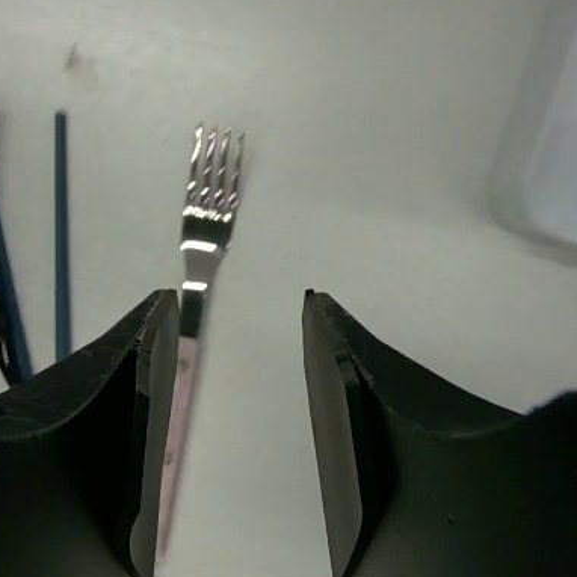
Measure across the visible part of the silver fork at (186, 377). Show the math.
Physical size ~ 20.2 cm
Edges: (162, 557), (220, 136)
Apparent size = sqrt((220 - 162)**2 + (557 - 136)**2) = 425 px
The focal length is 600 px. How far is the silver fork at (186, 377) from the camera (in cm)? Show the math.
Distance = focal length * physical size / apparent size = 600 * 20.2 / 425 = 28.5 cm
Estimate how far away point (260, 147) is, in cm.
27.5
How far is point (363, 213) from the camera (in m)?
0.273
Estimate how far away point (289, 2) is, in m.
0.272
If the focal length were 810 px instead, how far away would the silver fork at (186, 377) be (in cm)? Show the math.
Distance = focal length * physical size / apparent size = 810 * 20.2 / 425 = 38.5 cm
